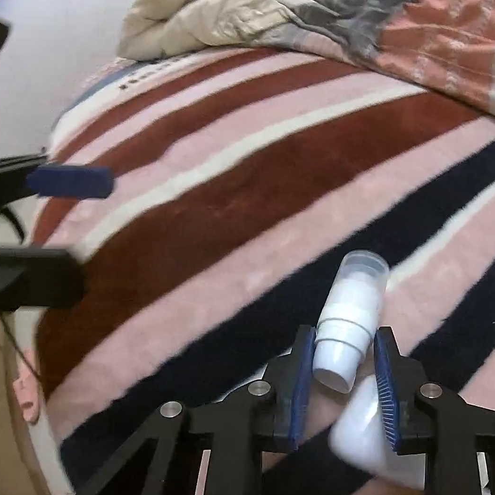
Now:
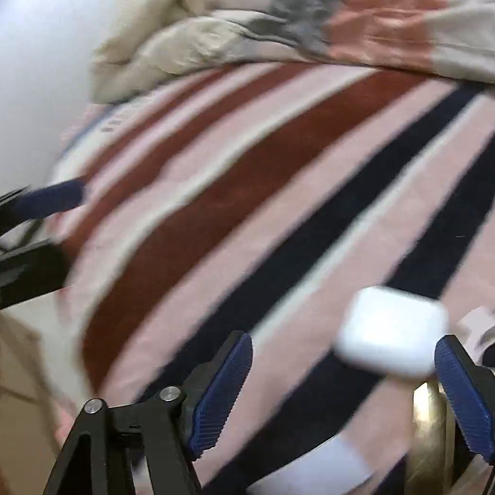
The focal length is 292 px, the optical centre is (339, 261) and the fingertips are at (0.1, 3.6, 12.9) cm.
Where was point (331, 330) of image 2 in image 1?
[327, 418]
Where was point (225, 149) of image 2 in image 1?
[235, 143]
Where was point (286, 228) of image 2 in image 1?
[291, 267]
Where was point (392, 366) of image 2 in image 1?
[389, 475]
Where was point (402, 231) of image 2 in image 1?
[430, 305]
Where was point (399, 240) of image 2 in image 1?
[425, 316]
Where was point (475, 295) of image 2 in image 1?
out of view
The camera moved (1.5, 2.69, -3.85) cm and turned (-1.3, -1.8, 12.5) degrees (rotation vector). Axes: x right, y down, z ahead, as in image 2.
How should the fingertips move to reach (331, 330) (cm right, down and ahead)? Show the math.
Match in image 1: (327, 418)
Lens distortion: too large to triangulate
Depth ≈ 15.2 cm
Right of the camera = (x − centre x) × depth ÷ focal length = (331 − 339) × 15.2 ÷ 292 = -0.4 cm
Down from the camera = (y − centre y) × depth ÷ focal length = (330 − 261) × 15.2 ÷ 292 = 3.6 cm
From the fingertips = (right, down, depth) − fingertips = (-0.4, 3.6, 15.2) − (0.1, 3.6, 12.9) = (-0.5, 0.0, 2.3) cm
Is that point where the fingertips would close? no
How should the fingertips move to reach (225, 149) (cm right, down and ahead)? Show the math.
Match in image 1: (235, 143)
Lens distortion: too large to triangulate
Depth ≈ 25.2 cm
Right of the camera ≈ -11.1 cm
Down from the camera ≈ -10.8 cm
From the fingertips = (right, down, depth) − fingertips = (-11.1, -10.8, 25.2) − (0.1, 3.6, 12.9) = (-11.2, -14.4, 12.3) cm
Is that point where the fingertips would close? no
